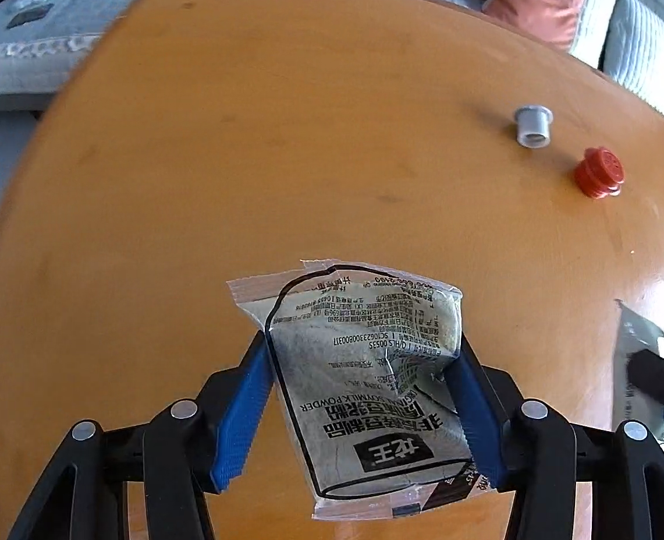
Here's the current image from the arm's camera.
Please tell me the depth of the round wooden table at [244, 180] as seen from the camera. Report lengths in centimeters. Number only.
19.7
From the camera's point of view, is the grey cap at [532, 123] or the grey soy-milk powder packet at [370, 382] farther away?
grey cap
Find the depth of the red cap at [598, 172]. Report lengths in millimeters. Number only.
213
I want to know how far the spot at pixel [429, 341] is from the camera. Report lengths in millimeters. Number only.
97
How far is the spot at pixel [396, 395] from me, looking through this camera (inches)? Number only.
3.8
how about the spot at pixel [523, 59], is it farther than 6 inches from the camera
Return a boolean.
true
